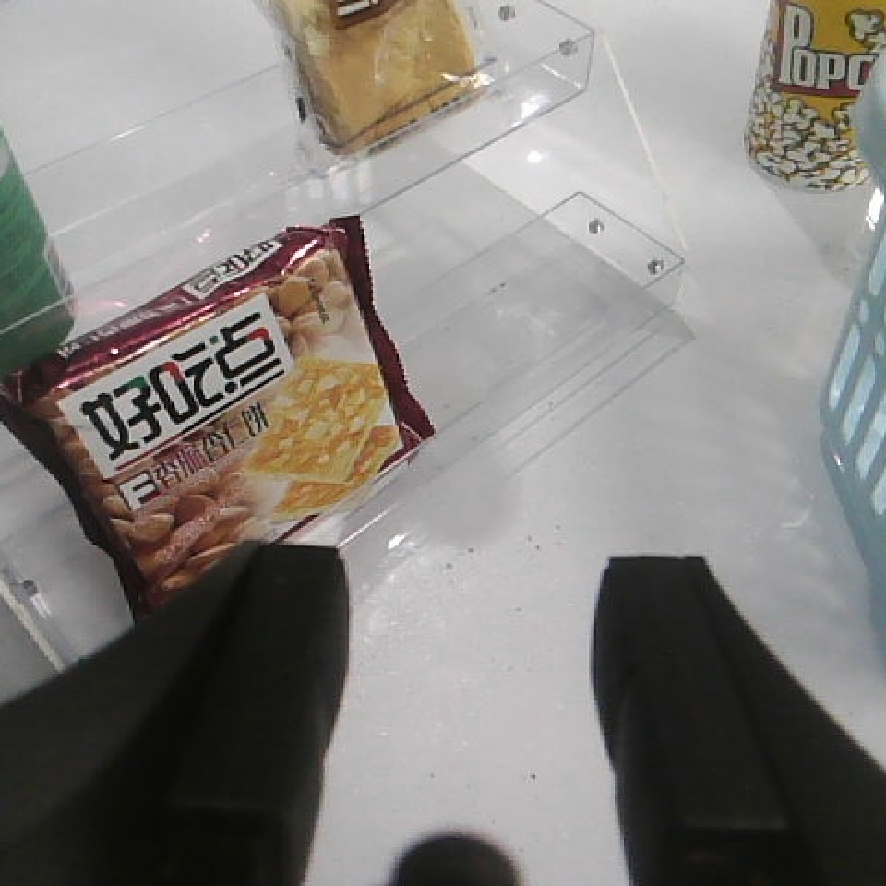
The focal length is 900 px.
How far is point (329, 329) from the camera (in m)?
0.354
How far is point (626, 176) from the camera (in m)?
0.572
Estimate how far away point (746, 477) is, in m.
0.431
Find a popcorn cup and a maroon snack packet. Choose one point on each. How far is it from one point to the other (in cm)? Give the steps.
Popcorn cup: at (822, 45), depth ≈ 49.1 cm
Maroon snack packet: at (235, 410), depth ≈ 33.8 cm
Gap across the image ≈ 33.7 cm
Depth gap = 49.1 − 33.8 = 15.3 cm
Total distance = √(gap across the image² + depth gap²) = √(33.7² + 15.3²) = 37.0 cm
